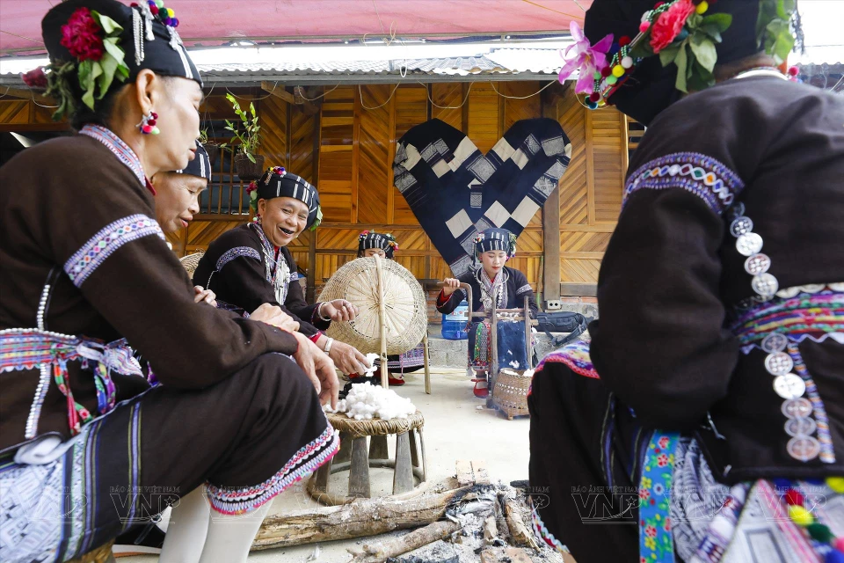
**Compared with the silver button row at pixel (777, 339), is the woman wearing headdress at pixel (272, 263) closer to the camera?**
No.

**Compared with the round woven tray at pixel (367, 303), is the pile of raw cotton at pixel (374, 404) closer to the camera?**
Yes.

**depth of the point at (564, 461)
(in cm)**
106.7 centimetres.

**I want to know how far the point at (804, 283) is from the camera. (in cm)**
88.9 centimetres.

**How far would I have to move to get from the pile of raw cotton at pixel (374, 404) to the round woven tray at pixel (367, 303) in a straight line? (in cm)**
111.2 centimetres.

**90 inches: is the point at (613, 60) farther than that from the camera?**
No.

